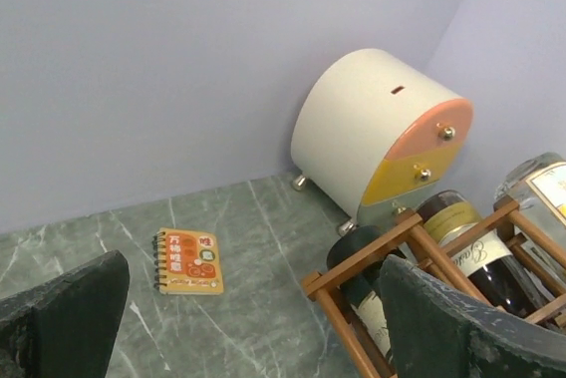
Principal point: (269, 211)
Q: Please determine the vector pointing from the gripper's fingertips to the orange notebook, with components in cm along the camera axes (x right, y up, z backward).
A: (-10.1, -4.7, -41.4)
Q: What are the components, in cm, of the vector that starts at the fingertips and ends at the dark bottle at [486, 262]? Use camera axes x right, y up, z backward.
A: (24.5, -3.9, -32.1)
